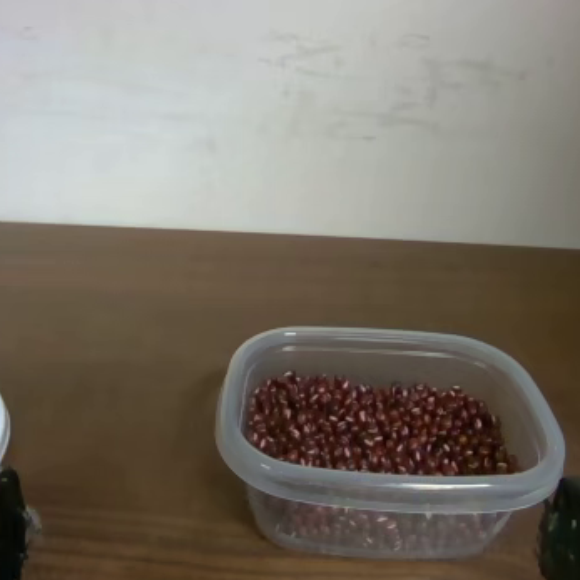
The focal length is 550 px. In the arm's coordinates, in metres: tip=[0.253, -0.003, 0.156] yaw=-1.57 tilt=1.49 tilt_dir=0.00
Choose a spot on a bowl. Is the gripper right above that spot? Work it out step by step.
Bowl: pixel (323, 510)
Where the gripper would land: below the picture
Gap right in the picture ≈ 0.017 m
Gap up in the picture ≈ 0.098 m
Picture right, in the arm's axes = (cos(yaw), sin(yaw)) = (cos(-1.57), sin(-1.57)) = (0.001, -1.000)
Picture up, in the arm's axes = (-sin(yaw), cos(yaw)) = (1.000, 0.001)
Move = gap right × picture right + gap up × picture up = 0.017 × (0.001, -1.000) + 0.098 × (1.000, 0.001) = (0.098, -0.017) m
New position = tip + move = (0.253, -0.003) + (0.098, -0.017) = (0.351, -0.020) m
Length of the move = √(0.098² + (-0.017)²) = 0.099 m
Lined up (within 0.02 m)? 0.099 ≥ 0.02, so no
